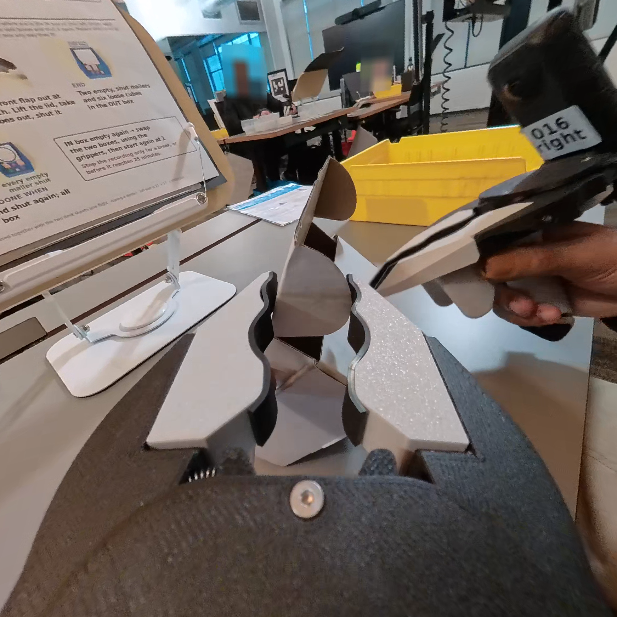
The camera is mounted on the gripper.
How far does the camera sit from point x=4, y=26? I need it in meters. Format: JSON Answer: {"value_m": 0.244}
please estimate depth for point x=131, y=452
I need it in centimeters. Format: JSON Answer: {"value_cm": 6.2}
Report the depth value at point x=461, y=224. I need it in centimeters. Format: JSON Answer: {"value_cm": 19.6}
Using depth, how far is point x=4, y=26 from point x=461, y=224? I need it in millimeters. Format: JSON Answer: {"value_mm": 414}
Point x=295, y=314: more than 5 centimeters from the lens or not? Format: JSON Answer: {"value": true}
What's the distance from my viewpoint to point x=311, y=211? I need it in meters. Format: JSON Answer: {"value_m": 0.146}
